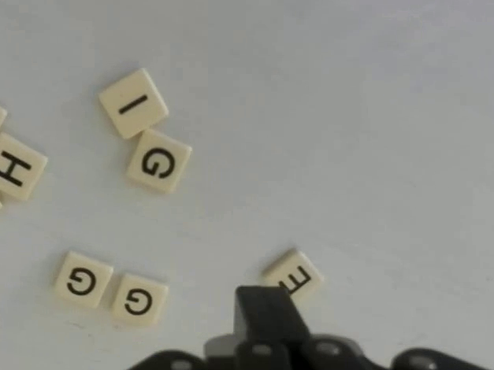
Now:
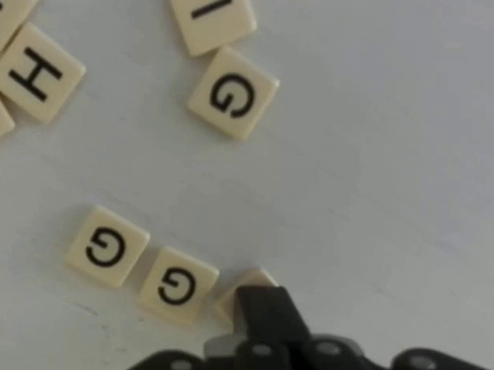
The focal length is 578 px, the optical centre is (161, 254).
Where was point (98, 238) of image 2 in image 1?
[74, 275]
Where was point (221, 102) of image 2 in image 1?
[150, 169]
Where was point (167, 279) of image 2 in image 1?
[130, 297]
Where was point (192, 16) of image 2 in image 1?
[120, 112]
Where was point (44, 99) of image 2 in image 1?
[20, 184]
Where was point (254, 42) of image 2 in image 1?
[169, 122]
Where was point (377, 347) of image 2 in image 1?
hidden
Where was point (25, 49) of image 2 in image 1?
[1, 152]
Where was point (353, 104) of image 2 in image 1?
[249, 155]
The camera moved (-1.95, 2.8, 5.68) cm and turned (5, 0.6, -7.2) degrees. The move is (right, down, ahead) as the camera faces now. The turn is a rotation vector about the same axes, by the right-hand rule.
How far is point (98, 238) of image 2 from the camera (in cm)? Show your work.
Match in image 1: (74, 275)
Lens distortion: small
Corrected for the turn = (74, 275) rotated by (-5, -0.6, 7.2) degrees = (62, 314)
Disparity in y = 314 - 238 = 76 px
Pixels from centre = 314 - 254 = 60 px
Depth = (focal length * move down - pixels from centre * move ahead) / disparity = (578 * 2.8 - 60 * 5.68) / 76 = (1618.4 - 340.8) / 76 = 1277.6 / 76 = 16.8 cm
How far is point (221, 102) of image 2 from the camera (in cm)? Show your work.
Match in image 1: (150, 169)
Lens distortion: small
Corrected for the turn = (150, 169) rotated by (-5, -0.6, 7.2) degrees = (152, 219)
Disparity in y = 219 - 102 = 117 px
Pixels from centre = 219 - 254 = -35 px
Depth = (focal length * move down - pixels from centre * move ahead) / disparity = (578 * 2.8 - (-35) * 5.68) / 117 = (1618.4 - (-198.8)) / 117 = 1817.2 / 117 = 15.5 cm
